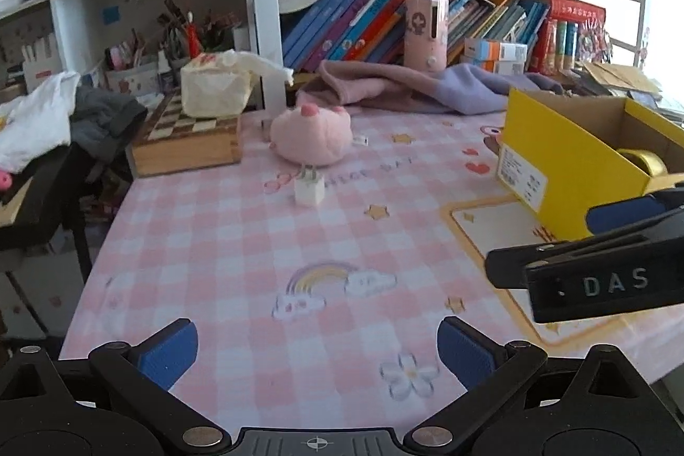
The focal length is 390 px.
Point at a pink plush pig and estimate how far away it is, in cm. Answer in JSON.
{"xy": [312, 133], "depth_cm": 44.5}
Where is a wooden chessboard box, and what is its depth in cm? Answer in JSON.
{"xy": [186, 141], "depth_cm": 48.2}
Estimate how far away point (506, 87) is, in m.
0.661
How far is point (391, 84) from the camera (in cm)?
62.8
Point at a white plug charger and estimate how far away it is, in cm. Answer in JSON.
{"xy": [310, 189], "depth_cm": 40.9}
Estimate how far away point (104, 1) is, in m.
0.746
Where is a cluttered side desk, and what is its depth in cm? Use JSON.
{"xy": [3, 158], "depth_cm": 45.8}
